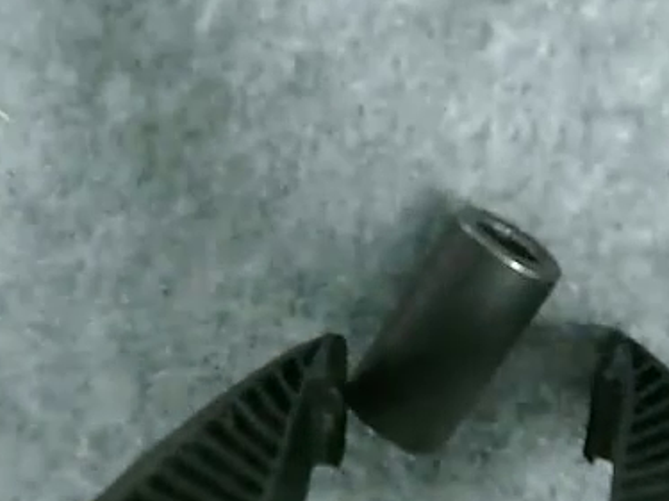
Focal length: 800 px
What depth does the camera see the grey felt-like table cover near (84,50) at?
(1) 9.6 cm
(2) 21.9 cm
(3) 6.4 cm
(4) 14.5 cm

4

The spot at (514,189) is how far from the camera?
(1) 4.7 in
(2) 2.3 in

1

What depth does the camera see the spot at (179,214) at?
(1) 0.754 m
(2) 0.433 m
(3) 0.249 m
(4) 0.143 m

4

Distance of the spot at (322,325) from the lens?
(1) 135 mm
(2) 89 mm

1

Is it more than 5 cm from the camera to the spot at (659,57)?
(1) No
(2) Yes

2

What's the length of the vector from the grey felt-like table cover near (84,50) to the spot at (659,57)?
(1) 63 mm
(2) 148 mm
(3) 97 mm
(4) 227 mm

3

